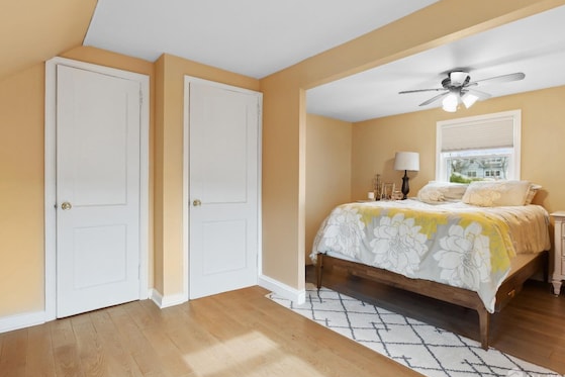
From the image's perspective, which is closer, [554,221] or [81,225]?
[81,225]

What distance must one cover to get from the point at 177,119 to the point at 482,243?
8.98ft

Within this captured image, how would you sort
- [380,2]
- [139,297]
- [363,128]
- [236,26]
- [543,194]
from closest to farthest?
[380,2] < [236,26] < [139,297] < [543,194] < [363,128]

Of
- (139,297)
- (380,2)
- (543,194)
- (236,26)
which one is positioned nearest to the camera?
(380,2)

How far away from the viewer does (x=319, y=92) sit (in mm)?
3650

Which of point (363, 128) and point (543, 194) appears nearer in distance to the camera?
point (543, 194)

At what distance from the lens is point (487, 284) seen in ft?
6.75

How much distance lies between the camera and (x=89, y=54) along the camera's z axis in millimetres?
2661

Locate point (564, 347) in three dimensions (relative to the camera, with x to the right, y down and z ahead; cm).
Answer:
(201, 113, 212)

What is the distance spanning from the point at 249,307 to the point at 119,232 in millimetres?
1371

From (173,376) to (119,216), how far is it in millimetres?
1538

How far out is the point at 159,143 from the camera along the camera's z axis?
9.53 feet

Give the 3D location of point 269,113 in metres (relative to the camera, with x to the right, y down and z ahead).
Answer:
(-0.14, -0.83, 3.35)

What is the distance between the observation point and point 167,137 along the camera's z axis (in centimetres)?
284

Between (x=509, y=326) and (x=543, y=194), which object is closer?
(x=509, y=326)

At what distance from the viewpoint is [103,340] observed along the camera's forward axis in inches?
88.8

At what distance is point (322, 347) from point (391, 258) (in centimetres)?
98

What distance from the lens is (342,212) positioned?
3.16 meters

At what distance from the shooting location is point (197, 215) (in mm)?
3061

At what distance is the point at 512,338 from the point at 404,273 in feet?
2.83

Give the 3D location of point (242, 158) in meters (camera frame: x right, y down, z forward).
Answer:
(-0.43, -0.33, 3.31)

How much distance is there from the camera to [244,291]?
3267mm

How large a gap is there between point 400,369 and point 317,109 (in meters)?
3.48
